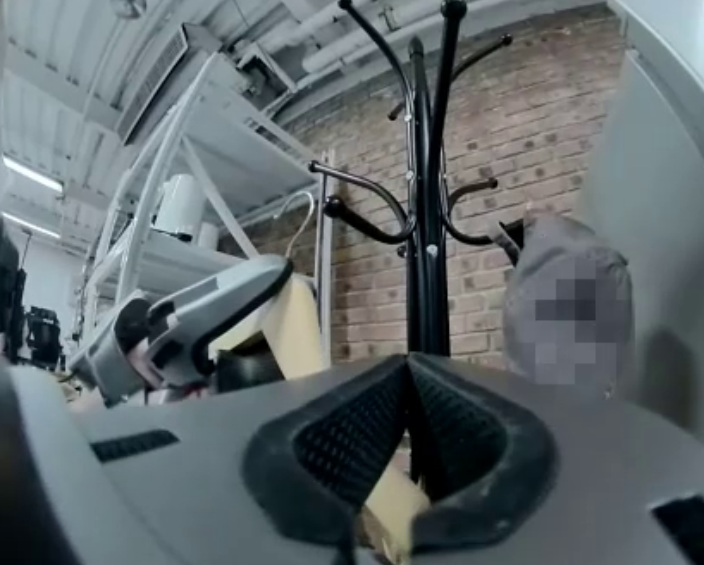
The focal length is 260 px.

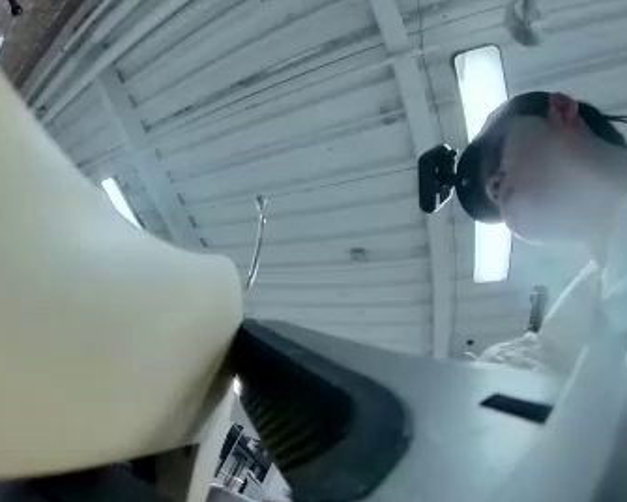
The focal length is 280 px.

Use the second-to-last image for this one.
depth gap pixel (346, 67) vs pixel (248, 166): 27.8 cm
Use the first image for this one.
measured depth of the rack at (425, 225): 28.8 cm
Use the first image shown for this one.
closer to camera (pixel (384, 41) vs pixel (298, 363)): pixel (298, 363)
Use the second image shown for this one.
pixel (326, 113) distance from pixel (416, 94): 56.3 cm
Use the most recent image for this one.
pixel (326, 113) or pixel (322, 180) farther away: pixel (322, 180)
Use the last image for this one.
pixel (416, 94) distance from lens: 134.7 cm
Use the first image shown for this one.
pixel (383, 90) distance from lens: 111.2 cm
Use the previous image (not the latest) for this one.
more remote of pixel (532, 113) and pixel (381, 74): pixel (381, 74)
